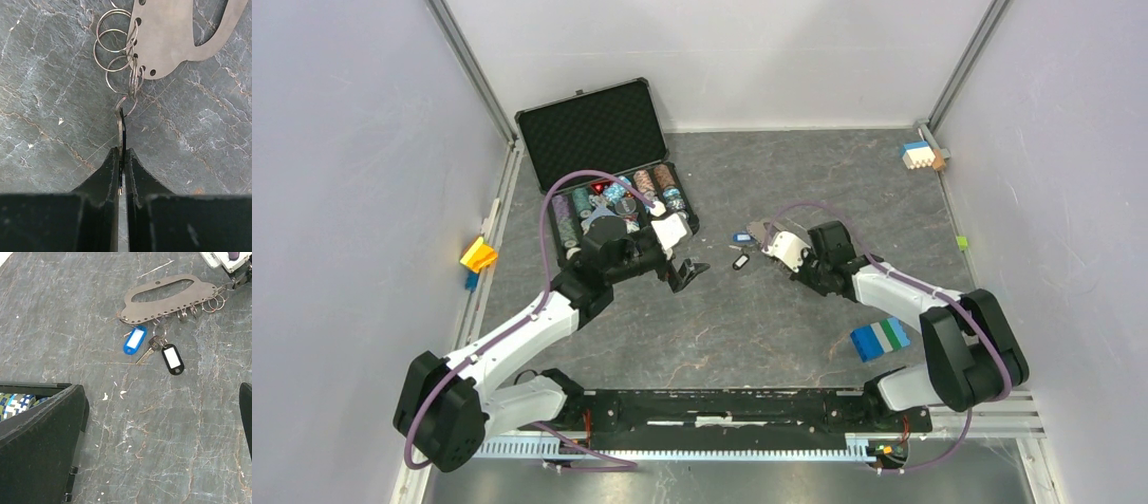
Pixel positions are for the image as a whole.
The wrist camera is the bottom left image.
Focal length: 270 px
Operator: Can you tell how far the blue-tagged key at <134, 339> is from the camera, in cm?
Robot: Maybe 39.3 cm.
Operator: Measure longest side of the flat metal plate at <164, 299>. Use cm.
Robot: Roughly 13.9 cm at its longest.
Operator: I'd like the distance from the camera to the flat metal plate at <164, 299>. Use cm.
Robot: The camera is 41.7 cm from the flat metal plate at <164, 299>.
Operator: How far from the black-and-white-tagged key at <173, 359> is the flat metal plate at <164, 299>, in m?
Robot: ~0.104 m
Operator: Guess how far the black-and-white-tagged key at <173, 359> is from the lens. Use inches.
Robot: Close to 14.6 in.
